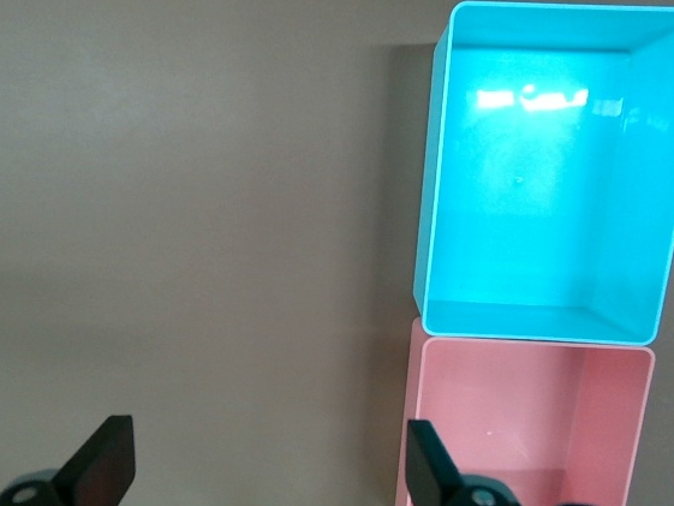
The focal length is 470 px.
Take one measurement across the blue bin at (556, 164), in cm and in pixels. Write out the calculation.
Physical size ≈ 31.9 cm
Opposite edges: (544, 339), (561, 5)
Size in the image = √((561 − 544)² + (339 − 5)²) = 334 px
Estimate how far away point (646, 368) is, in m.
0.49
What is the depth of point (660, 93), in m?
0.47
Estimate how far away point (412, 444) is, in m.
0.14
